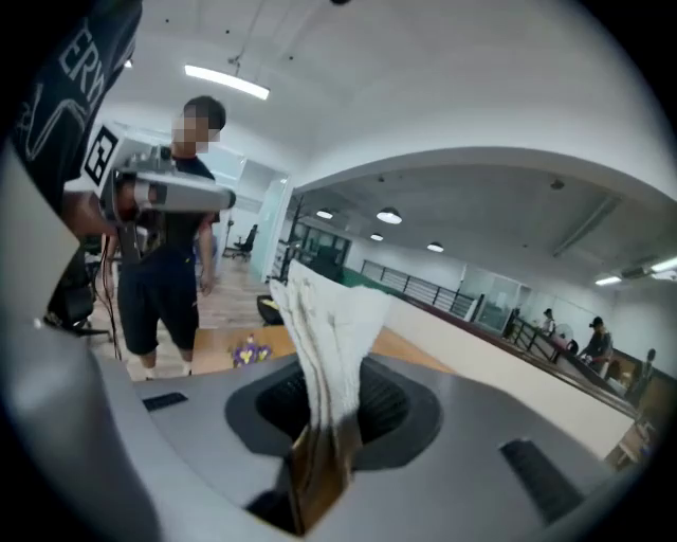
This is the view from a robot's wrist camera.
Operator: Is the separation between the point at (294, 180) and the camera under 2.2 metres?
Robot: no
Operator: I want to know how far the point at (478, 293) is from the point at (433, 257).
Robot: The distance is about 2.28 metres.
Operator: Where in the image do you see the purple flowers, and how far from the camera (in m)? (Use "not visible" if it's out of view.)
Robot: (250, 350), 0.34 metres
